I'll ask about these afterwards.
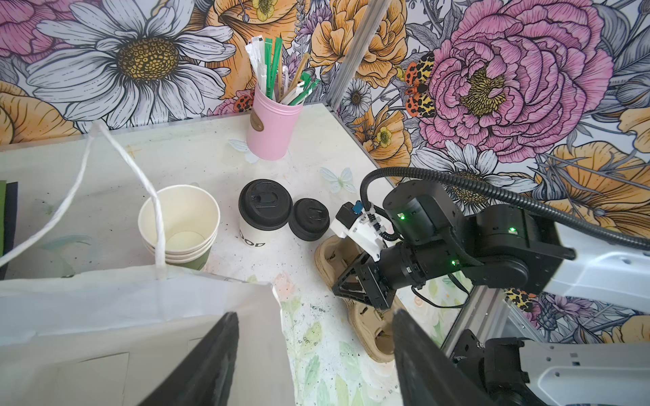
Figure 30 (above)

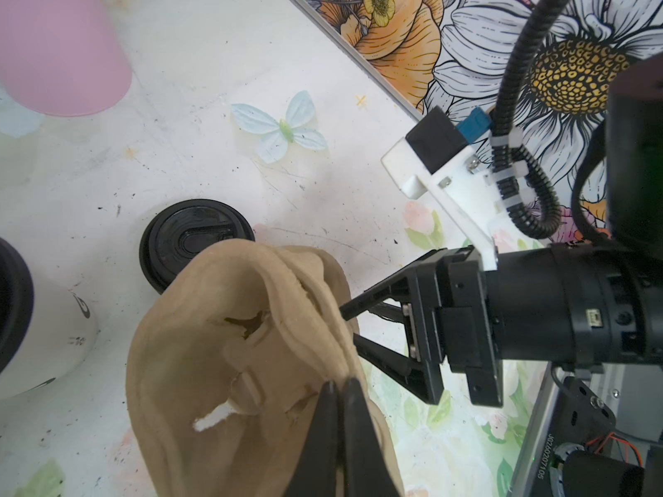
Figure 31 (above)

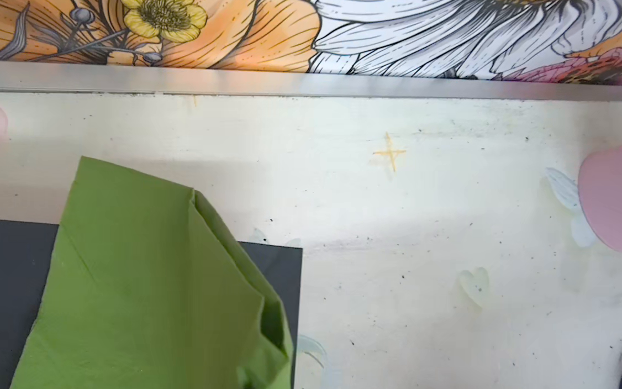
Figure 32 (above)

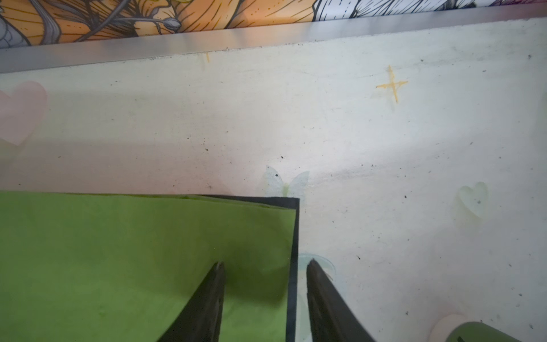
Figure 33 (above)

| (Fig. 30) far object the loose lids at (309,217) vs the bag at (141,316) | The loose lids. |
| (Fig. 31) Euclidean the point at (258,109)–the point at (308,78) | 3.5 in. |
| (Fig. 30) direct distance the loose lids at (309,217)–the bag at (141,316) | 13.5 in. |
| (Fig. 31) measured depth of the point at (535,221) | 6.1 in. |
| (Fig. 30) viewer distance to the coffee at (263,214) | 13.8 in. |
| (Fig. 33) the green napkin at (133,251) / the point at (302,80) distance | 7.0 in. |
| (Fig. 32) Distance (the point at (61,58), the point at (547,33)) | 16.9 in. |
